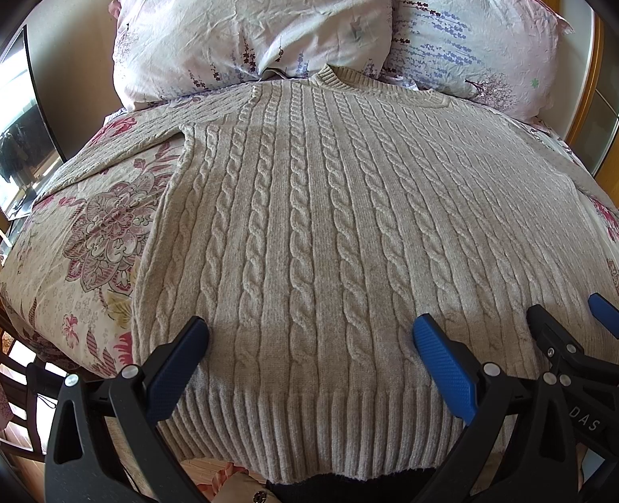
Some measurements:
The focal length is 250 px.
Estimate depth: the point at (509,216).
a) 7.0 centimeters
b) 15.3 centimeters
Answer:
b) 15.3 centimeters
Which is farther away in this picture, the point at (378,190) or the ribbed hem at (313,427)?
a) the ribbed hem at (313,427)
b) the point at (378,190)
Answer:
b) the point at (378,190)
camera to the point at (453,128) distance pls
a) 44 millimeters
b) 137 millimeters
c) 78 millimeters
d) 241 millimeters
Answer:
d) 241 millimeters
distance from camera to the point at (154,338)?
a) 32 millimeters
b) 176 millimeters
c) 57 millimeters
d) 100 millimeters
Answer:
d) 100 millimeters
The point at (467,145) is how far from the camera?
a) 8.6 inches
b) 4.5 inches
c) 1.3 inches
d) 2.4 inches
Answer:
a) 8.6 inches
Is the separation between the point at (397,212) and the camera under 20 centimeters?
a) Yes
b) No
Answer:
a) Yes
